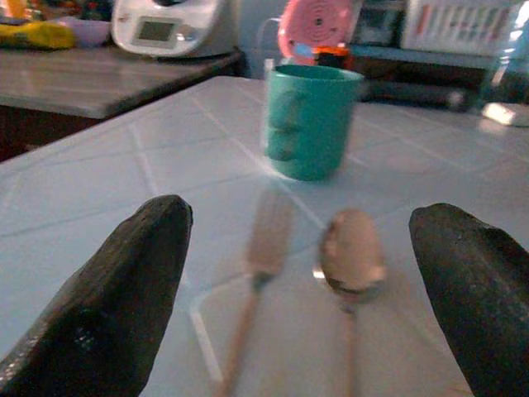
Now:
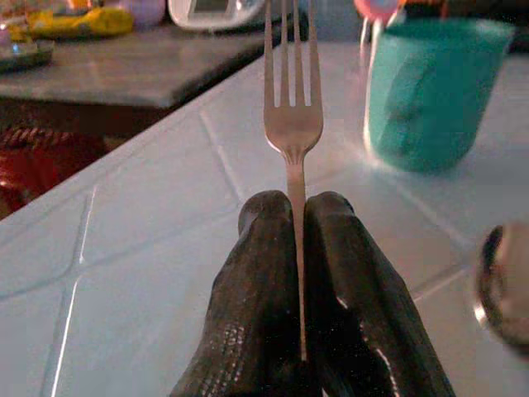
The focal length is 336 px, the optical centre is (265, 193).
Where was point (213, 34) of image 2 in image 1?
[155, 60]
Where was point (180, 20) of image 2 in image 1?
[124, 44]
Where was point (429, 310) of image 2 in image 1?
[284, 268]
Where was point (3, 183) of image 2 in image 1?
out of view
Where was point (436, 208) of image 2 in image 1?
[309, 204]
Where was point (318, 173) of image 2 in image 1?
[226, 176]
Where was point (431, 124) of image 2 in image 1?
[308, 140]
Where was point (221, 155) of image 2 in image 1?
[142, 159]
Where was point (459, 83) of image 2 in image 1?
[324, 109]
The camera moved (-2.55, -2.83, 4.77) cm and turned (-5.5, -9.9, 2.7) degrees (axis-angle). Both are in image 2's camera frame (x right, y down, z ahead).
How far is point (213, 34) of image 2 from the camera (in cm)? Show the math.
Same point in image 1: (155, 60)
Lens distortion: small
Corrected for the turn = (155, 60) rotated by (5.5, 9.9, -2.7) degrees = (206, 32)
Parallax in x = 206 − 213 = -7 px, too small to triangulate
Depth by eye ≈ 77.9 cm
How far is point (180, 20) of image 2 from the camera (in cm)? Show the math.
Same point in image 1: (124, 44)
Lens distortion: small
Corrected for the turn = (124, 44) rotated by (5.5, 9.9, -2.7) degrees = (176, 19)
Parallax in x = 176 − 180 = -4 px, too small to triangulate
Depth by eye ≈ 79.0 cm
